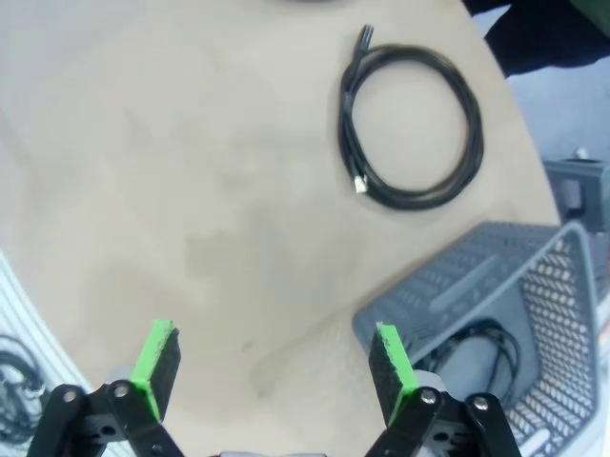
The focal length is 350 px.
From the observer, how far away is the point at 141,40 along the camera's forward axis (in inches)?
10.75

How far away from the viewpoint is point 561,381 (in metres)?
0.354

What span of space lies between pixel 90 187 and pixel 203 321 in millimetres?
173

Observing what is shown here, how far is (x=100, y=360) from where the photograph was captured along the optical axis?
0.313 metres

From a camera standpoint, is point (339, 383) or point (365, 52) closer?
point (365, 52)

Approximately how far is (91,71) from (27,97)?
0.282 feet

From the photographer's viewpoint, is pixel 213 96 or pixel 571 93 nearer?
pixel 213 96

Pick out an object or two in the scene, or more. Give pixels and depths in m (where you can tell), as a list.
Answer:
- basket [449,285]: 0.281 m
- coil [411,124]: 0.324 m
- cable [477,350]

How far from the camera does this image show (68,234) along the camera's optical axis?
290 millimetres

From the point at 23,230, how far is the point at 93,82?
17.2 centimetres

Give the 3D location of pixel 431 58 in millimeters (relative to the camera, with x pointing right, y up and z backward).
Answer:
(128, 180, -302)

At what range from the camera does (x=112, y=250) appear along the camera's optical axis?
11.81 inches

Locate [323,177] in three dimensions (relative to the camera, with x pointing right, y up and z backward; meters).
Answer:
(0.018, 0.054, -0.319)

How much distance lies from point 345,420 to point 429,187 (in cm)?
27.8

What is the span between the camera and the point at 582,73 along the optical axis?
131.5cm

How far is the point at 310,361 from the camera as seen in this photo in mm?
344

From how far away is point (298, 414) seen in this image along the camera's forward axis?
35.3 centimetres

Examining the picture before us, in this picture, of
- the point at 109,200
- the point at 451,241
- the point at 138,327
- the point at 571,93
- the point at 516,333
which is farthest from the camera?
the point at 571,93
